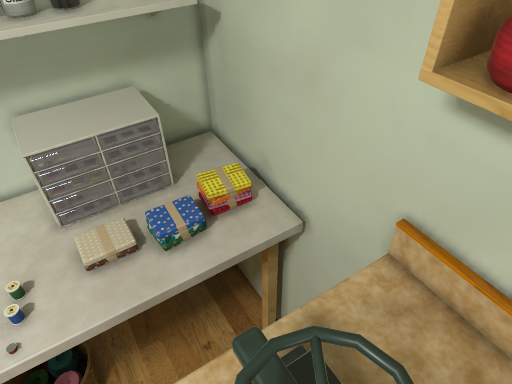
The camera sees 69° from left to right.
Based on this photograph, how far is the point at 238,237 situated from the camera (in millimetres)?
1056

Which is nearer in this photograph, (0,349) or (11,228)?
(0,349)

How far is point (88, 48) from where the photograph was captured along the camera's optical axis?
3.581 ft

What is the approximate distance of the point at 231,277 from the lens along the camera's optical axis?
1866 millimetres

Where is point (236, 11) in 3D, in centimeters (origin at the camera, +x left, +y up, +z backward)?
(5.3, 49.2, -101.4)

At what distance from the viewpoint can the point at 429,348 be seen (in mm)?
650

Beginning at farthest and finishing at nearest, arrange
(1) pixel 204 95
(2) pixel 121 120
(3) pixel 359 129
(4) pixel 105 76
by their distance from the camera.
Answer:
1. (1) pixel 204 95
2. (4) pixel 105 76
3. (2) pixel 121 120
4. (3) pixel 359 129

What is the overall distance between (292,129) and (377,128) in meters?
0.302

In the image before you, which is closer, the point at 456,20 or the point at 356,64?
the point at 456,20

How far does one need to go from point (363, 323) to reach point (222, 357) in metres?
0.264

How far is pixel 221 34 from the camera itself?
113.8cm

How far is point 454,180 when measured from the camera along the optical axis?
24.53 inches

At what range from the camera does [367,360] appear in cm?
63.6

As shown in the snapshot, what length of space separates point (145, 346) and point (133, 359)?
68 mm

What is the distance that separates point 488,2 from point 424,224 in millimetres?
418

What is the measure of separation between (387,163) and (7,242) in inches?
40.87

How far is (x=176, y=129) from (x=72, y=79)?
1.307 ft

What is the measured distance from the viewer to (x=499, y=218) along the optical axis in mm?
579

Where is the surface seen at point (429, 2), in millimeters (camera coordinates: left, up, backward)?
(-255, 279, -547)

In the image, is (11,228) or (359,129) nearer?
(359,129)

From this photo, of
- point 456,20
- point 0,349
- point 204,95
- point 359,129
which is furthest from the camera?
point 204,95

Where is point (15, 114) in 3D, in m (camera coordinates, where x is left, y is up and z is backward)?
(0.701, 0.226, -1.085)

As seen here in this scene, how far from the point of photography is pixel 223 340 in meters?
1.621
